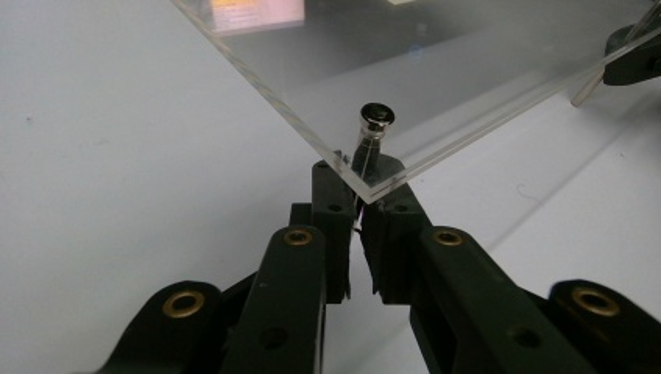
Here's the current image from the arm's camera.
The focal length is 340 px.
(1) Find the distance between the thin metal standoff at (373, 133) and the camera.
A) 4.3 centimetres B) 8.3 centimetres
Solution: B)
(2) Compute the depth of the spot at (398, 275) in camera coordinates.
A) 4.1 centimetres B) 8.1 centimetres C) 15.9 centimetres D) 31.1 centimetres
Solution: B)
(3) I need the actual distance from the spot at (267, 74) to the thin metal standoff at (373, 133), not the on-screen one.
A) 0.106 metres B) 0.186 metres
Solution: A)
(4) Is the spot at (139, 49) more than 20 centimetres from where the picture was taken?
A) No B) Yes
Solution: A)
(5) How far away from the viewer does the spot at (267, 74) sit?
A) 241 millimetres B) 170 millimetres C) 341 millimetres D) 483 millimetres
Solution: B)
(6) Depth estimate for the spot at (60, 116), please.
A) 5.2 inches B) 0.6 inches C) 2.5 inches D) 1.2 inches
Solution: A)
